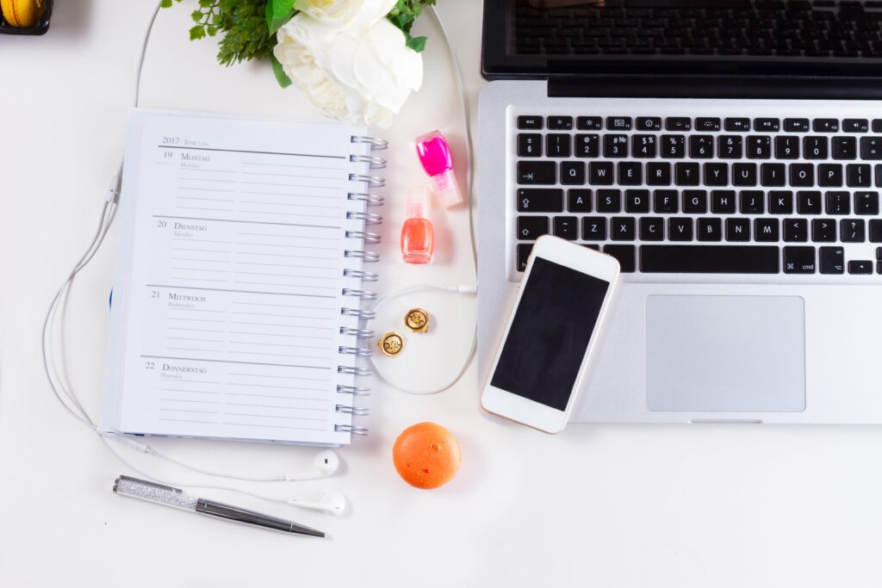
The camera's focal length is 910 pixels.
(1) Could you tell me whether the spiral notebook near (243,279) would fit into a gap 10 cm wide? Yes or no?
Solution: No.
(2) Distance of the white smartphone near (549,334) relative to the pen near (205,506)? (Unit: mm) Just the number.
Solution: 257
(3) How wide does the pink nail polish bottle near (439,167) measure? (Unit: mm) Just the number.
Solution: 19
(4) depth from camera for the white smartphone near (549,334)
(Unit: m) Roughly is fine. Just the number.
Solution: 0.60
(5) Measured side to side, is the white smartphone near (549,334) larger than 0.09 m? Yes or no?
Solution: No.
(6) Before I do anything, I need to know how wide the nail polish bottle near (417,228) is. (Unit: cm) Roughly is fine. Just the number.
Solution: 2
